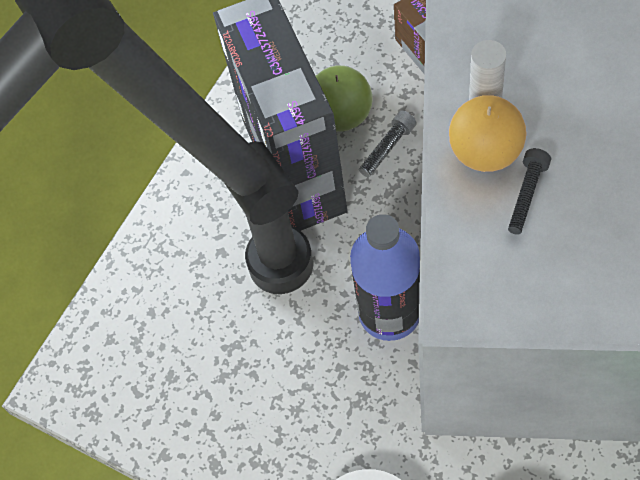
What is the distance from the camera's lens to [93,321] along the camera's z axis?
1.23 m

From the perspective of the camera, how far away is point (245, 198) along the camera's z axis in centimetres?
104.9

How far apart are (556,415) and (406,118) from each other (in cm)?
38.9

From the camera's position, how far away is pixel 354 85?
4.116ft

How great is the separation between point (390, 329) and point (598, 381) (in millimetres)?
250

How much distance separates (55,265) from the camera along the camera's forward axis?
7.590 feet

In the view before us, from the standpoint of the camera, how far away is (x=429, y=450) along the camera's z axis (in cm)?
112.9

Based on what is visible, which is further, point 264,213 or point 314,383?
point 314,383

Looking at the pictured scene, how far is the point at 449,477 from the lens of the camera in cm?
111.5

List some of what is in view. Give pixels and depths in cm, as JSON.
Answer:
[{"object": "cylinder", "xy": [487, 69], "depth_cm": 95.4}, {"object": "bottle", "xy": [386, 279], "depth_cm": 106.2}]

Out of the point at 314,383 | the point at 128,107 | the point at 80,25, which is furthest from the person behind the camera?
the point at 128,107

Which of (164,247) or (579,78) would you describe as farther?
(164,247)

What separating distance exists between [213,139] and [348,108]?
339mm

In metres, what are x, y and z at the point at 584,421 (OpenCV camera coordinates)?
(0.247, 0.169, 1.069)

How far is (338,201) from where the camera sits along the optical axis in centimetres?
122.8

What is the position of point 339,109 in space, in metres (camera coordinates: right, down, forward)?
(0.021, -0.143, 1.252)

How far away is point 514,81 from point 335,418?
1.245 feet

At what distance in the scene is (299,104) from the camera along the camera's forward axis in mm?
1086
